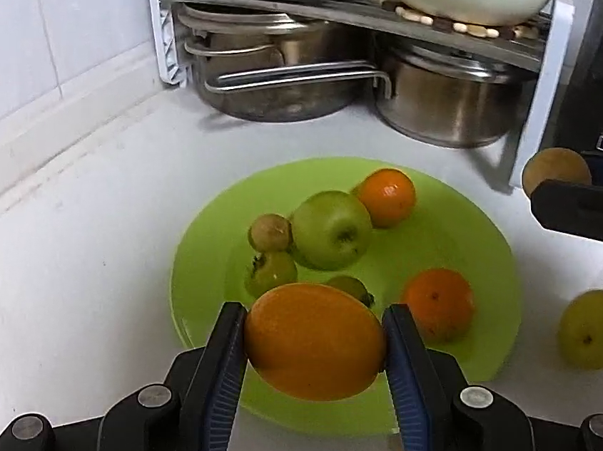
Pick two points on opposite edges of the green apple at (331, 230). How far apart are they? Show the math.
Actual size: about 5.0 cm
Endpoints: (292, 234), (373, 227)
Size in the image = sqrt((373 - 292)^2 + (234 - 227)^2) = 81 px
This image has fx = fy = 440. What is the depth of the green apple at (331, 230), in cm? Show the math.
Depth = focal length * actual size / size in the image = 440 * 5.0 / 81 = 27.2 cm
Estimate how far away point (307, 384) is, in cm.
10.1
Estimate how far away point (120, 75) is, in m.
0.438
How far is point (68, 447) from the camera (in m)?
0.062
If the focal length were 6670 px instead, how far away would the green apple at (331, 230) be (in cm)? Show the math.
Depth = focal length * actual size / size in the image = 6670 * 5.0 / 81 = 411.7 cm
